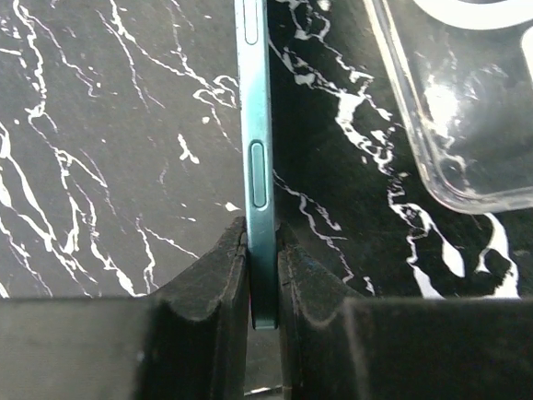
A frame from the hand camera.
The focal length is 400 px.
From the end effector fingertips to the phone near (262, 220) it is 3.3 cm.
